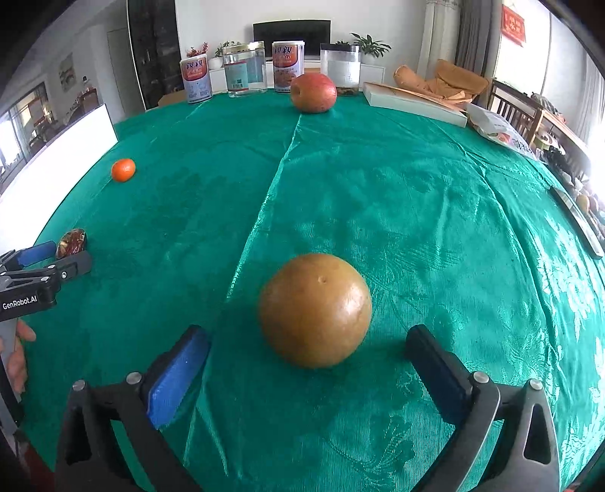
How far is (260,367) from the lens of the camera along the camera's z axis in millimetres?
103

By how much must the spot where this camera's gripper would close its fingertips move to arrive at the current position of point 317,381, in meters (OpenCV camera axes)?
(0.004, 0.020, -0.030)

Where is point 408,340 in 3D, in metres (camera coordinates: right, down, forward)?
(0.050, 0.039, 0.103)

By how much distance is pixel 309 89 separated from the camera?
0.259 meters

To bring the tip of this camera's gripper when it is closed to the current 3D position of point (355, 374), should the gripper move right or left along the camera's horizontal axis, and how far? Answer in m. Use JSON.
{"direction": "right", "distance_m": 0.023}

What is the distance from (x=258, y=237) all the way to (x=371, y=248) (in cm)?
7.4

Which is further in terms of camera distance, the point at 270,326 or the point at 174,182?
the point at 174,182

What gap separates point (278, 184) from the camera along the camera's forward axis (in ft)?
0.613

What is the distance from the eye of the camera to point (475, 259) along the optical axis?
0.459 feet

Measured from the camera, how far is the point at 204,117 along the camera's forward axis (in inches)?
12.61

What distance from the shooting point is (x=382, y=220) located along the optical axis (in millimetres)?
162

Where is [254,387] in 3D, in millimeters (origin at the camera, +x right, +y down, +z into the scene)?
(-24, 60, 97)

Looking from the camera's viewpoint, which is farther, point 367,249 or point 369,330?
point 367,249

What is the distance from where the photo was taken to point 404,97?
327 mm

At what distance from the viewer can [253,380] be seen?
0.099 metres

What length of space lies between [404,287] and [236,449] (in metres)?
0.126

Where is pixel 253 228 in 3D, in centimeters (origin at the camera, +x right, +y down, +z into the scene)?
(-3.6, -2.2, 15.7)

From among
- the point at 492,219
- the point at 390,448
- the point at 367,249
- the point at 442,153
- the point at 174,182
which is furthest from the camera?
the point at 442,153

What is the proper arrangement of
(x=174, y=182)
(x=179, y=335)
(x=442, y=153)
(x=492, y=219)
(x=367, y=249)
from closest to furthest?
(x=179, y=335), (x=367, y=249), (x=492, y=219), (x=174, y=182), (x=442, y=153)

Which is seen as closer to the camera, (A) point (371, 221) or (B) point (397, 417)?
(B) point (397, 417)

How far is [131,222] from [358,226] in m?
0.196

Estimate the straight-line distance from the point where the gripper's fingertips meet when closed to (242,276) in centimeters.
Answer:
4.7

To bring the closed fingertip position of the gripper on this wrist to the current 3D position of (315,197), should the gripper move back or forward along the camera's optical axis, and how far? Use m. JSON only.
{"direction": "forward", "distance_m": 0.047}

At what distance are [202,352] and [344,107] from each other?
0.394 m

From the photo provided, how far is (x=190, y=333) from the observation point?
95mm

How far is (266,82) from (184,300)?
0.498m

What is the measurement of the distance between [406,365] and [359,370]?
0.025 meters
